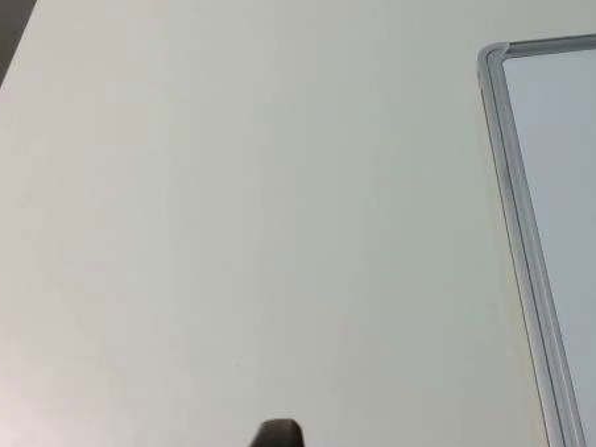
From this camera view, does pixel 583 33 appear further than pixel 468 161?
Yes

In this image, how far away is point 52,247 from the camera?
53.3cm

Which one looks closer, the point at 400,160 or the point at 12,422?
the point at 12,422

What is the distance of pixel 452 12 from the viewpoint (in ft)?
2.131

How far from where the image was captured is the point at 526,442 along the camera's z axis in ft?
1.307

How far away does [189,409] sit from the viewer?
1.436 ft

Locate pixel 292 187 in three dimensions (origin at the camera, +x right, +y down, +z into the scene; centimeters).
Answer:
(-0.4, -2.4, 54.1)

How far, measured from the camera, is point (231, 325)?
0.472 meters

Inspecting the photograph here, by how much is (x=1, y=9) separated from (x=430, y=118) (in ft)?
1.847

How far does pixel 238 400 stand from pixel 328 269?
3.90 inches

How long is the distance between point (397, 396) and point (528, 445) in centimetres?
7.1

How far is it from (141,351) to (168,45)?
0.297m

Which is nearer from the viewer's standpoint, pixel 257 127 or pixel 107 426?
pixel 107 426

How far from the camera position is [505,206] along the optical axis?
500 millimetres

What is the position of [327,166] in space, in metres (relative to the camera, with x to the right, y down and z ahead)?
(0.020, -0.039, 0.549)

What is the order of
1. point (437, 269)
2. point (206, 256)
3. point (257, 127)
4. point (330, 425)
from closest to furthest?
point (330, 425) → point (437, 269) → point (206, 256) → point (257, 127)

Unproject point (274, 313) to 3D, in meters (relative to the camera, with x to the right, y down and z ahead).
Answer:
(-0.014, 0.053, 0.474)

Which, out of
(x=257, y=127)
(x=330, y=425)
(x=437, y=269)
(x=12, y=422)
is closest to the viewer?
(x=330, y=425)

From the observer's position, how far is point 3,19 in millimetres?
924

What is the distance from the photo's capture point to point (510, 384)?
42.1 centimetres

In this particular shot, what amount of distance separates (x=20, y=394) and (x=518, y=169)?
329 mm

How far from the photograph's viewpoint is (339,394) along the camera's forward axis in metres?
0.431

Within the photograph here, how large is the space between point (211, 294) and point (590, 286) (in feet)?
0.724
